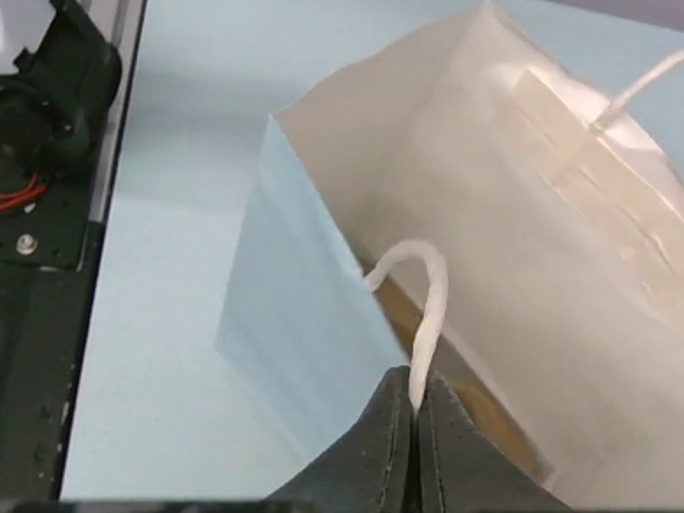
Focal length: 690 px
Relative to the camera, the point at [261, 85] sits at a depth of 25.2 inches.
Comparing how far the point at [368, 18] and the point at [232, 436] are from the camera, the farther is the point at [368, 18].
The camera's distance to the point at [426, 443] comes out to 3.9 inches.
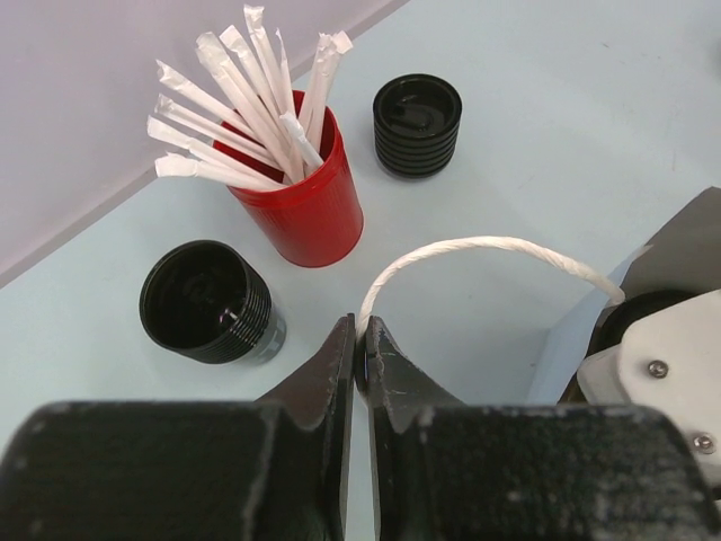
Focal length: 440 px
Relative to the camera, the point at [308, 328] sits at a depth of 17.8 inches.
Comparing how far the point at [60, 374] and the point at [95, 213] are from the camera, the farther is the point at [95, 213].
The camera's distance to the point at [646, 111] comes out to 19.5 inches.
